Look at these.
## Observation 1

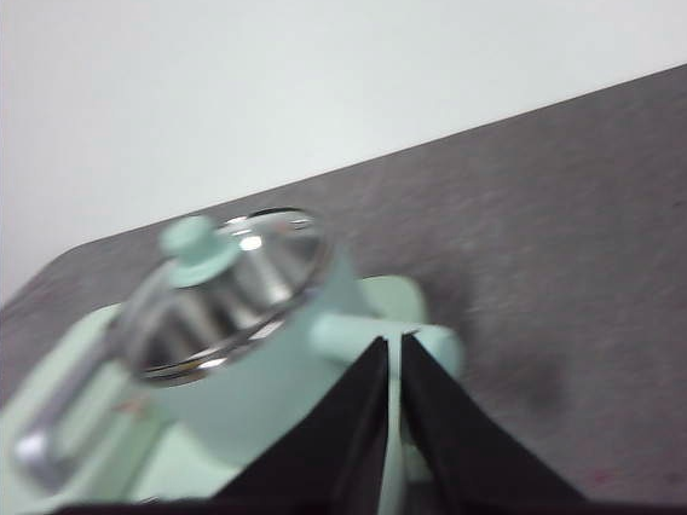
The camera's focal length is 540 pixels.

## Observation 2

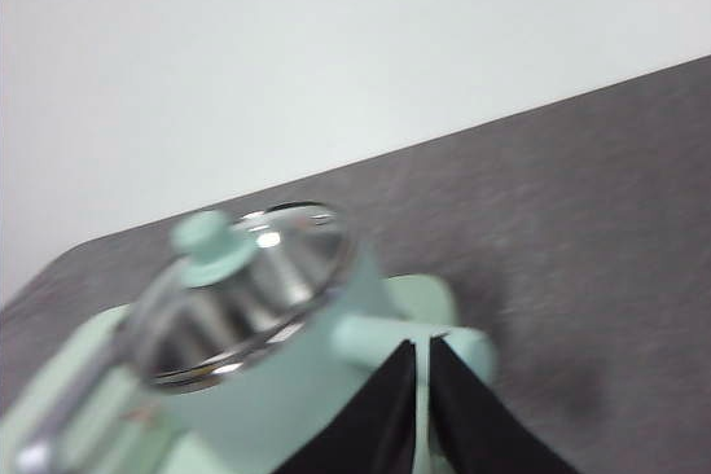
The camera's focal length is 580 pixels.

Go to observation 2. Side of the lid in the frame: left.
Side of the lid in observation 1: left.
